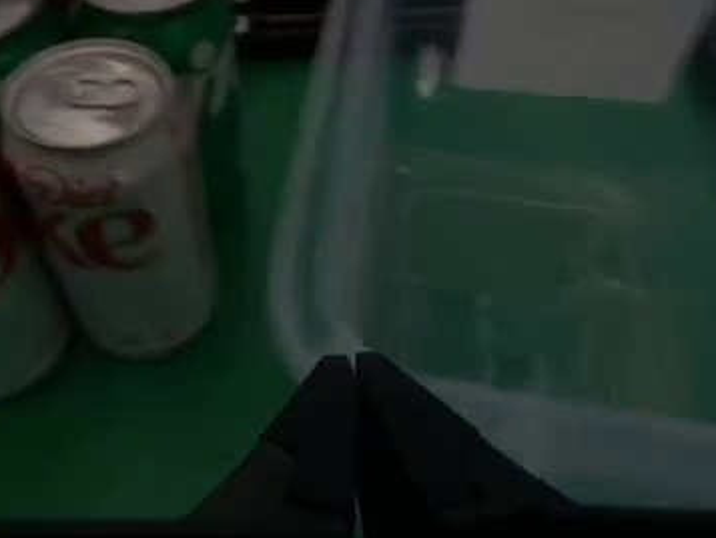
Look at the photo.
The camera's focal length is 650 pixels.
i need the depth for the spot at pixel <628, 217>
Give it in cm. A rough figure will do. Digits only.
36

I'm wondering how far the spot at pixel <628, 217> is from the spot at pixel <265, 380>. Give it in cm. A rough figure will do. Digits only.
21

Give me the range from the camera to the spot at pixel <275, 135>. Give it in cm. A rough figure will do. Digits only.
38

